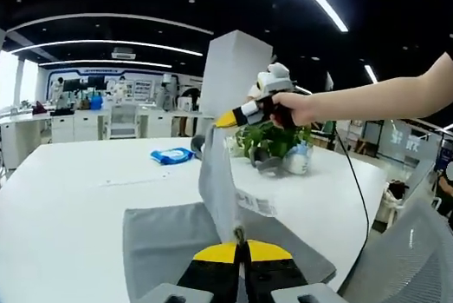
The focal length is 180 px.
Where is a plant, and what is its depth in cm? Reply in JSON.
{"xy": [277, 141], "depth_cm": 81.4}
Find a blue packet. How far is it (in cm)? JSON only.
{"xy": [173, 156], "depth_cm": 72.4}
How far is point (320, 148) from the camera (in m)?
1.754
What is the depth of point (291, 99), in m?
0.340
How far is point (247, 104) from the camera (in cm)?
35.6
